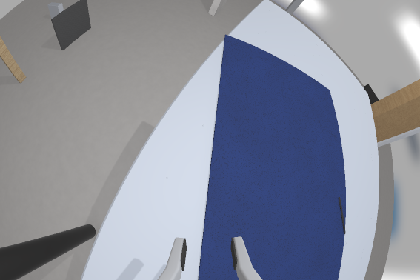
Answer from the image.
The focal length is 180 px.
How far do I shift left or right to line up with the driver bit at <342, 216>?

23.0 cm to the right

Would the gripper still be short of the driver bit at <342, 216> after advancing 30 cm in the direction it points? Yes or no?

no

